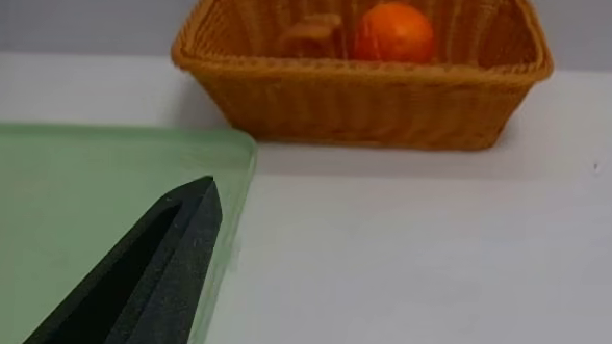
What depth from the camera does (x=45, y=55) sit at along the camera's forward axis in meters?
0.734

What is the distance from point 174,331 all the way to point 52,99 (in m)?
0.593

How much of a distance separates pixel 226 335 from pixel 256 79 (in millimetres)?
197

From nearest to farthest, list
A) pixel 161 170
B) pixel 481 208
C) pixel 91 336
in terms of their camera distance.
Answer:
pixel 91 336, pixel 481 208, pixel 161 170

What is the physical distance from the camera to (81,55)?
0.732m

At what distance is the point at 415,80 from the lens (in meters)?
0.493

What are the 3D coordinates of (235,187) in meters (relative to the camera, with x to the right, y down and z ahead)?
(-0.049, 0.012, 0.515)

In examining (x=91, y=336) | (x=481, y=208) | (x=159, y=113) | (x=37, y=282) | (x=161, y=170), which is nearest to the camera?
(x=91, y=336)

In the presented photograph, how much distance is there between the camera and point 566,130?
569 mm

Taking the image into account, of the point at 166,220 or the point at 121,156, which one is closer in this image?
the point at 166,220

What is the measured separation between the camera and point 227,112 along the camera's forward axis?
0.556m

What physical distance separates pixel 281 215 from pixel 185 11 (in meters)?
0.296

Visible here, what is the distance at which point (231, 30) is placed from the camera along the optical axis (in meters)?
0.622

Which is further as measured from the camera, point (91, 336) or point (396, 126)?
point (396, 126)

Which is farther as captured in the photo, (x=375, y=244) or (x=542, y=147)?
(x=542, y=147)

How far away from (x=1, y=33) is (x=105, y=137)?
24.1 centimetres

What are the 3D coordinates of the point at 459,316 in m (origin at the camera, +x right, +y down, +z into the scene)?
(0.094, 0.088, 0.399)

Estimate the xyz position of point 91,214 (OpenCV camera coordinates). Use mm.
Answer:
(-146, 31, 497)

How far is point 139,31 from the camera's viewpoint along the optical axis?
2.354ft

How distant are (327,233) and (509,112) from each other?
17.5 cm

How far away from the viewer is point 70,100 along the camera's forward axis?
0.646 m

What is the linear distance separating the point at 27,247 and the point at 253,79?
189 mm

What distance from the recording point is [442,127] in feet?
1.750
